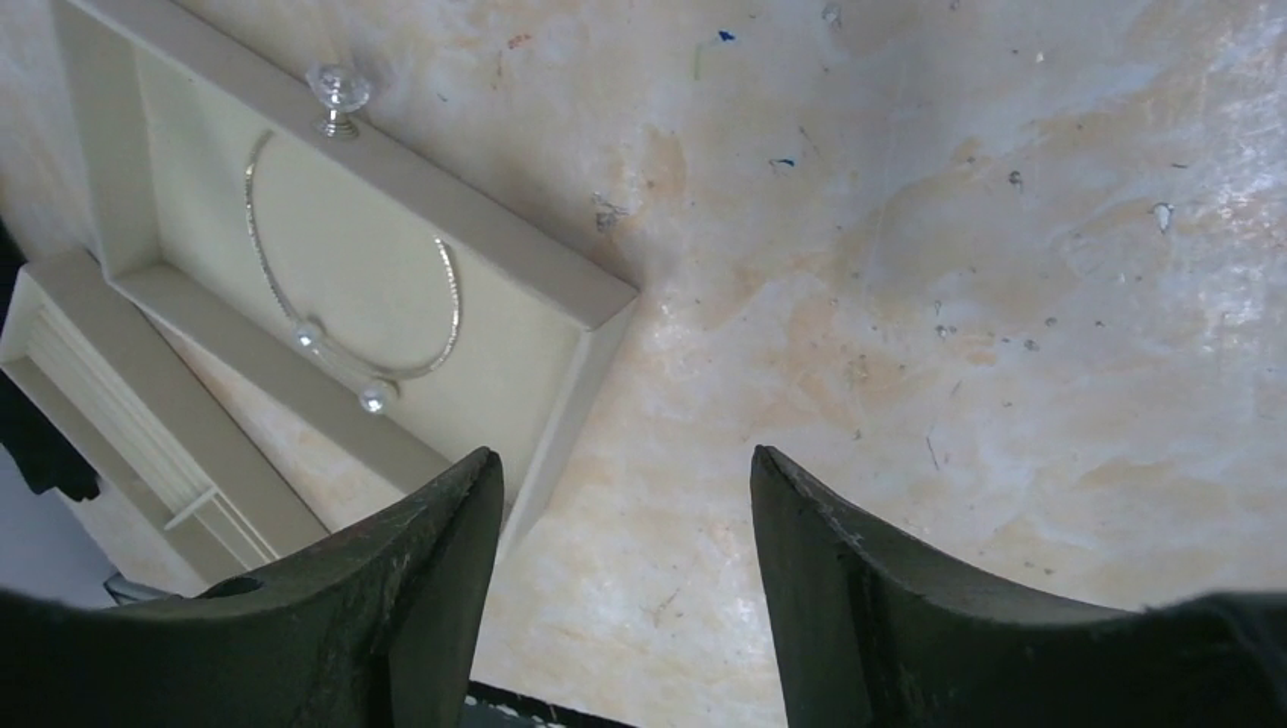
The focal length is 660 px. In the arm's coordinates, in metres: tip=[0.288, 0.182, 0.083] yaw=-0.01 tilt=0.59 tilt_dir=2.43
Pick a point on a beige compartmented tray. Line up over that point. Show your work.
Beige compartmented tray: pixel (176, 94)
Where the gripper would land: (730, 339)
Offset right in the image ≈ -0.233 m
Offset up in the image ≈ 0.060 m
Image right, in the arm's axes = (cos(yaw), sin(yaw)) = (cos(-0.01), sin(-0.01)) = (1.000, -0.010)
Image up, in the arm's axes = (-sin(yaw), cos(yaw)) = (0.010, 1.000)
Move = offset right * image right + offset up * image up = -0.233 * (1.000, -0.010) + 0.060 * (0.010, 1.000) = (-0.232, 0.062) m
Goal = tip + move = (0.288, 0.182) + (-0.232, 0.062) = (0.056, 0.244) m
Length of the move = sqrt((-0.232)^2 + 0.062^2) = 0.240 m
Lined up before moving (within 0.02 m)? 0.240 >= 0.02, so no
